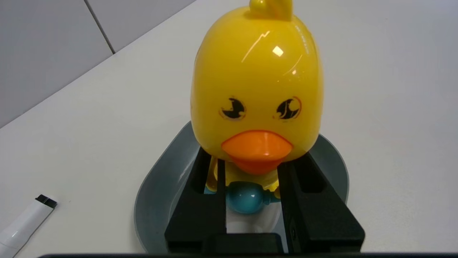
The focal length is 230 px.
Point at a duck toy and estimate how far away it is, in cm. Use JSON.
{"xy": [255, 97], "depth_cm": 7.6}
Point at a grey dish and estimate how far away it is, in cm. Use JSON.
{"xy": [157, 200], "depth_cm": 17.5}
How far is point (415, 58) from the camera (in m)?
0.264
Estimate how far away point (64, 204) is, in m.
0.193
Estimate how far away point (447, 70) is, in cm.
24.6
